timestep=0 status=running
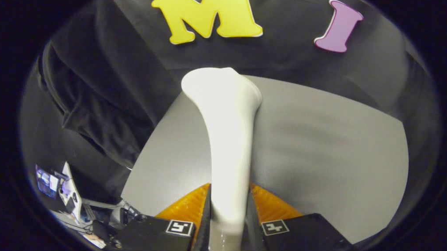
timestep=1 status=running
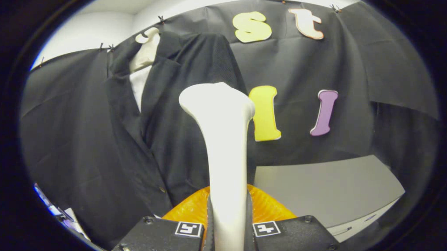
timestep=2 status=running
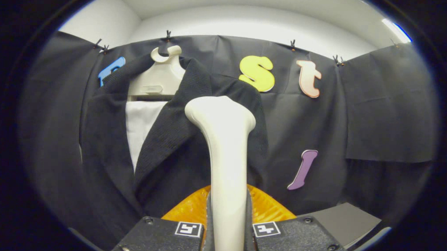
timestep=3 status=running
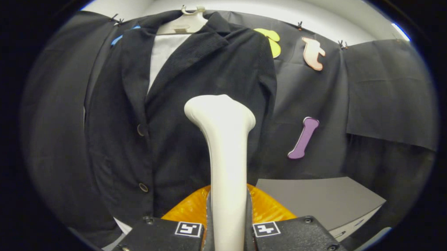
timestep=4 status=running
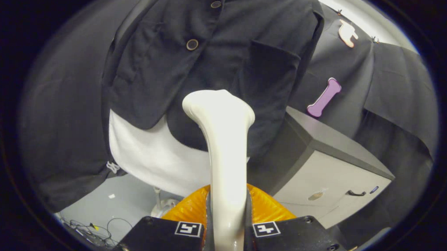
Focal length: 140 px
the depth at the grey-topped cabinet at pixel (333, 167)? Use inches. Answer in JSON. {"result_in": 7.5}
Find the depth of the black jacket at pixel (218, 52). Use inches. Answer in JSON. {"result_in": 8.2}
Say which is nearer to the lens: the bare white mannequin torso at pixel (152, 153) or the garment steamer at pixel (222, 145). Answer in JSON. {"result": "garment steamer"}
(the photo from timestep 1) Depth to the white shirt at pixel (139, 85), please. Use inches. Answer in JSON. {"result_in": 12.1}
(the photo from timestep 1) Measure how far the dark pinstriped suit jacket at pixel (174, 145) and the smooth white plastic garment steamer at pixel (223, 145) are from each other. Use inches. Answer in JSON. {"result_in": 7.9}
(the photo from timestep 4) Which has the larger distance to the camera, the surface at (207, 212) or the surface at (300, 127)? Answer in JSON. {"result": "surface at (300, 127)"}
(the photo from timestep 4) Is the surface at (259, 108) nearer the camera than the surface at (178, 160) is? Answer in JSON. {"result": true}
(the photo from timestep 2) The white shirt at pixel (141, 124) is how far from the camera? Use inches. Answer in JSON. {"result_in": 8.6}
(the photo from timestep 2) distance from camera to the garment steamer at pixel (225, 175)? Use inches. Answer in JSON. {"result_in": 4.5}
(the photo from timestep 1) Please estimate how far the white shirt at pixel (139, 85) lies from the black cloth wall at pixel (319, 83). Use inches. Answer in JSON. {"result_in": 29.7}
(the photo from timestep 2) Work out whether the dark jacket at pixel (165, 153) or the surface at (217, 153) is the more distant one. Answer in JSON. {"result": "dark jacket at pixel (165, 153)"}
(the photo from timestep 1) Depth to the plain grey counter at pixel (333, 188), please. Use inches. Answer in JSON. {"result_in": 11.6}
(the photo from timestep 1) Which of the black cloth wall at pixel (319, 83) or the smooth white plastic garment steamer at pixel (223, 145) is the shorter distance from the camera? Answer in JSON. {"result": "smooth white plastic garment steamer"}
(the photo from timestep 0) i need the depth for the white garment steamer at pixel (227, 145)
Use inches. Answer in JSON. {"result_in": 5.8}
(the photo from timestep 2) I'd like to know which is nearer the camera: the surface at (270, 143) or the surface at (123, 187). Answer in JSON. {"result": "surface at (123, 187)"}
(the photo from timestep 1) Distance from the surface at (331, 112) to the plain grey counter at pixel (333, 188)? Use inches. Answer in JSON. {"result_in": 20.5}
